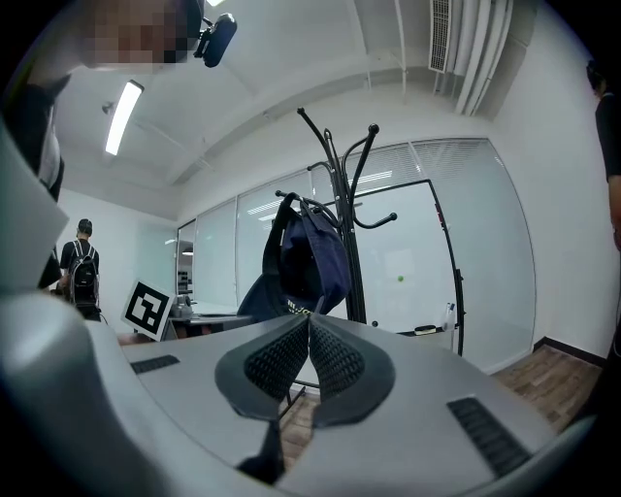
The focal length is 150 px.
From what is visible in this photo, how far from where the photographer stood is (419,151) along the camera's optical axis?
47.04 inches

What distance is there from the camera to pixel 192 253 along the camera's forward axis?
2.363 m

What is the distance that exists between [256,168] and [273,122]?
972 millimetres

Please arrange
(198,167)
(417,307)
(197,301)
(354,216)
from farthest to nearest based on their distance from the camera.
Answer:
(198,167), (197,301), (417,307), (354,216)

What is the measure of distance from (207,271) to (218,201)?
1.174 meters

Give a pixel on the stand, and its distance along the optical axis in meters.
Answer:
(350, 243), 0.355 meters

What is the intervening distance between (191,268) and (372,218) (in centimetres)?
325.5

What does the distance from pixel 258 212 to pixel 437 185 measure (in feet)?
6.648

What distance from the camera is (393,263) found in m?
0.795

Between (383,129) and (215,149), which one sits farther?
(215,149)

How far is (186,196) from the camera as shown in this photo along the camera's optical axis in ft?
9.157

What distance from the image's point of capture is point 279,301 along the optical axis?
0.803 ft

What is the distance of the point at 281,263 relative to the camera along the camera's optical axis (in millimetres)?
263

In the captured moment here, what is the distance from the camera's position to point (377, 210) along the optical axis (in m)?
0.883

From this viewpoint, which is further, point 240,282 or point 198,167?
point 198,167

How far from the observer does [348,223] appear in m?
0.366

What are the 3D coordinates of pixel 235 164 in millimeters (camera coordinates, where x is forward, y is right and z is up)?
(2188, -1322, 1387)

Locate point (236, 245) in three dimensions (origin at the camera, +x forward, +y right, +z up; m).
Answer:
(1.861, -1.023, -0.005)

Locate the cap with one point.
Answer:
(309,259)
